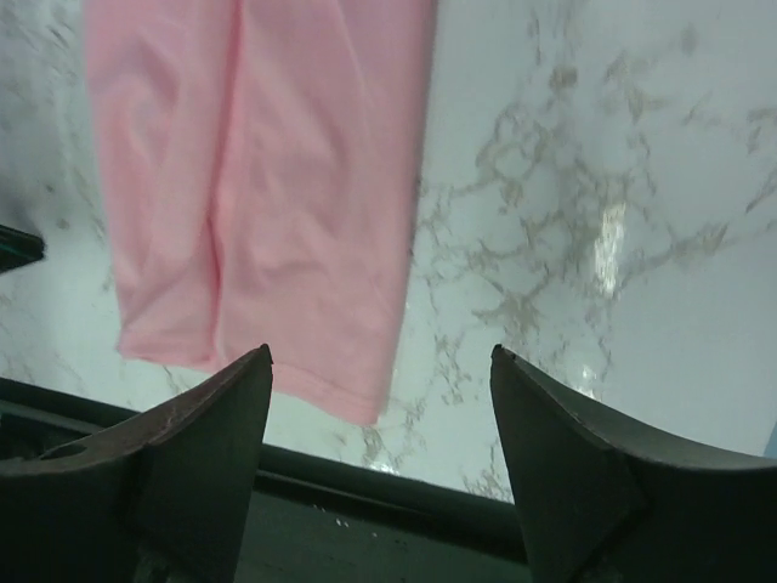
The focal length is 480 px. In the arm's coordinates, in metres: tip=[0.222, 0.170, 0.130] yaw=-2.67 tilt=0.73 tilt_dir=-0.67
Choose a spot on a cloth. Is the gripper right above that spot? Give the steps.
Cloth: at (260, 122)
Going straight down, the gripper lands at: (456, 288)
Offset right in the image ≈ -0.112 m
Offset up in the image ≈ 0.089 m
Image right, in the arm's axes = (cos(yaw), sin(yaw)) = (cos(-2.67), sin(-2.67)) = (-0.891, -0.454)
Image up, in the arm's axes = (-sin(yaw), cos(yaw)) = (0.454, -0.891)
Move = offset right · image right + offset up · image up = -0.112 · (-0.891, -0.454) + 0.089 · (0.454, -0.891) = (0.140, -0.028) m
Target = tip + move = (0.222, 0.170) + (0.140, -0.028) = (0.362, 0.142) m
Distance to move = √(0.140² + (-0.028)²) = 0.143 m
Lined up (within 0.02 m)? 0.143 ≥ 0.02, so no
